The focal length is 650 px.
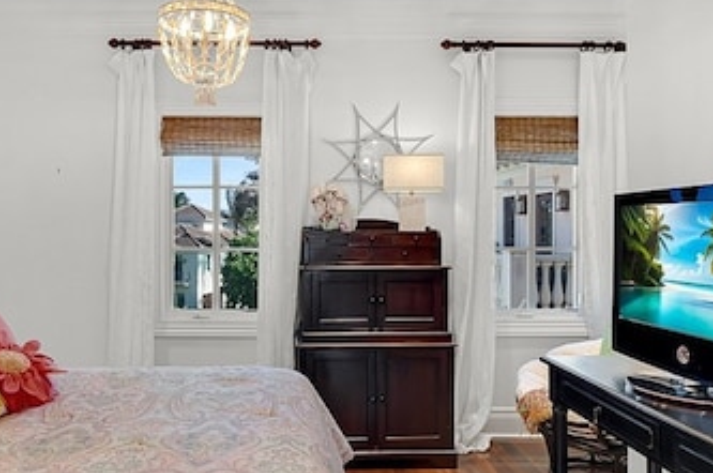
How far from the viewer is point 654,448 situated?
1.99 meters

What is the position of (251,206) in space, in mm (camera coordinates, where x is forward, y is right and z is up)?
(4380, -731, 206)

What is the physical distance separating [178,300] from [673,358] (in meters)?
3.08

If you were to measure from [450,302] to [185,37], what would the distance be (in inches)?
103

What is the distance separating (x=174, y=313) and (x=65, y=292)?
28.5 inches

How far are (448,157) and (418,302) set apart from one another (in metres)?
1.04

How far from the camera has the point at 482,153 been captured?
4.23 meters

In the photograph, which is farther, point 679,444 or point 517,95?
point 517,95

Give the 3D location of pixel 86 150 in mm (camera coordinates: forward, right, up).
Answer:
(4083, -1778, 563)

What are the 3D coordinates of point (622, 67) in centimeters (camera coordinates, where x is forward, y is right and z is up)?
(434, 168, 109)

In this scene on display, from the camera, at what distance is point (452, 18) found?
167 inches

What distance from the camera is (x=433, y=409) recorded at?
373 centimetres

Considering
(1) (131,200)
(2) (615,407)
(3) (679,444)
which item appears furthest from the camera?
(1) (131,200)

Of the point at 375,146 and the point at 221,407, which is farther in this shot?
the point at 375,146

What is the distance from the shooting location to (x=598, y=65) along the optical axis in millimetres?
4330

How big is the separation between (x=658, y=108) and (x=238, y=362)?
2.80 m

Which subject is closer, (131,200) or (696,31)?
(696,31)

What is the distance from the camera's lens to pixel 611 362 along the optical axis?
2.66m

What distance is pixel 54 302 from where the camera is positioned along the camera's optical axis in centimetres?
408

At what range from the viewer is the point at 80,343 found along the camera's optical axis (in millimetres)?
4097

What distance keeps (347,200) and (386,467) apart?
1.60 m

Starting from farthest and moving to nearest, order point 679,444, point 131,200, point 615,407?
point 131,200 > point 615,407 > point 679,444

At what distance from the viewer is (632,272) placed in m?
2.48
